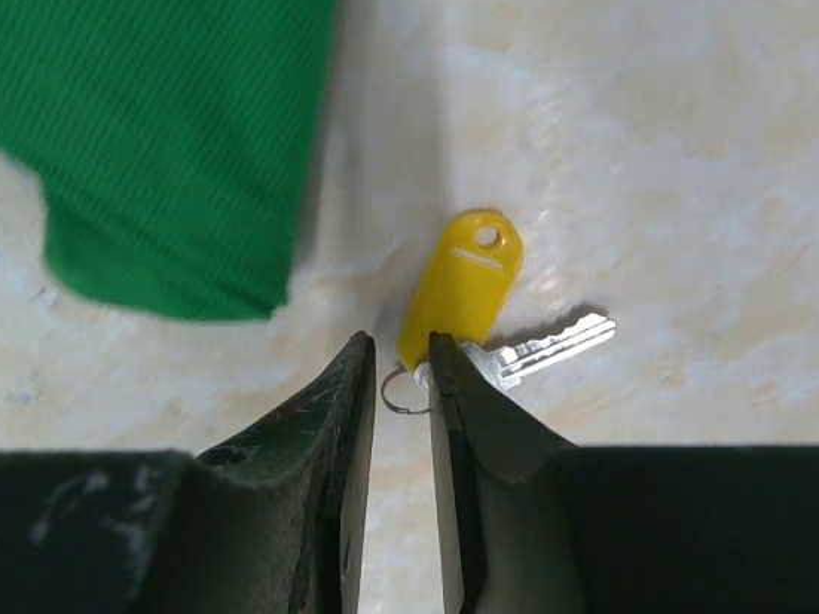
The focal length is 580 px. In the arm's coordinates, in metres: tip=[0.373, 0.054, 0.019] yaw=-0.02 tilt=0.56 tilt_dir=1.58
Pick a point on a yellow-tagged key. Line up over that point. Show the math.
Yellow-tagged key: at (473, 268)
Where the gripper would land: (404, 335)
Offset right in the picture ≈ 0.018 m
Offset up in the picture ≈ 0.020 m
Picture right, in the arm's axes = (cos(yaw), sin(yaw)) = (cos(-0.02), sin(-0.02)) = (1.000, -0.020)
Picture up, in the arm's axes = (-sin(yaw), cos(yaw)) = (0.020, 1.000)
Move = offset right × picture right + offset up × picture up = 0.018 × (1.000, -0.020) + 0.020 × (0.020, 1.000) = (0.018, 0.020) m
New position = tip + move = (0.373, 0.054) + (0.018, 0.020) = (0.391, 0.074) m
Distance to move = √(0.018² + 0.020²) = 0.027 m
Lined up to begin with (within 0.02 m)? 0.027 ≥ 0.02, so no
